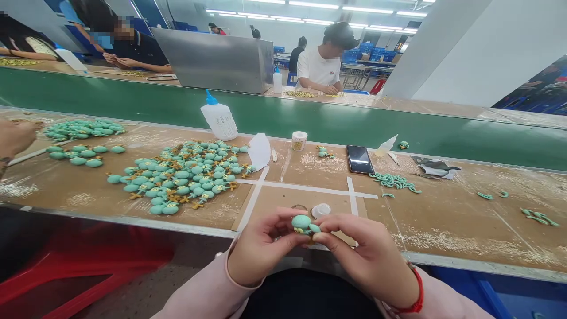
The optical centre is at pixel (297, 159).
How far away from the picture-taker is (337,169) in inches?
17.61

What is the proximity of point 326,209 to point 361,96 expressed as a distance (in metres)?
1.323

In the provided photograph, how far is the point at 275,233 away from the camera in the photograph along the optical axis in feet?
0.675

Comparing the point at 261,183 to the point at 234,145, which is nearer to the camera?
the point at 261,183

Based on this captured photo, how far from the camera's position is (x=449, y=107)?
1.254 m

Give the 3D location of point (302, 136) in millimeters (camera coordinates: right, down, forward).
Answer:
(15, -98, 459)

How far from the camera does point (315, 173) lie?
0.427 metres

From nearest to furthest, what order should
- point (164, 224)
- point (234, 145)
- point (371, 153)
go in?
point (164, 224), point (234, 145), point (371, 153)

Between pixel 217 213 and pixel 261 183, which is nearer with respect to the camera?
pixel 217 213

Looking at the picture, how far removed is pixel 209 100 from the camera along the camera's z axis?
0.401 m

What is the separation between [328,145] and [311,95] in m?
0.771

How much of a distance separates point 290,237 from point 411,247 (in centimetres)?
29.1

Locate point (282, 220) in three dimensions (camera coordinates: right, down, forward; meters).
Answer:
(-0.021, 0.110, 0.190)

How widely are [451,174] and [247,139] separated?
740 millimetres

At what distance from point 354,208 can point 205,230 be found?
334mm

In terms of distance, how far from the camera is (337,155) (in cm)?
50.8

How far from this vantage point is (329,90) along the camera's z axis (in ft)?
3.778

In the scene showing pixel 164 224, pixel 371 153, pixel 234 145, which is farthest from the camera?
pixel 371 153

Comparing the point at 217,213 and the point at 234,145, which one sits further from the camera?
the point at 234,145

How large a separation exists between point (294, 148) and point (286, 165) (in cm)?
10.0

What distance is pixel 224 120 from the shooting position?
447 mm

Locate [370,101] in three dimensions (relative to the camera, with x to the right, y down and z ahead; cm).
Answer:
(57.6, -60.9, 111.1)

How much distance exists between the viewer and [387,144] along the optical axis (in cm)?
48.6
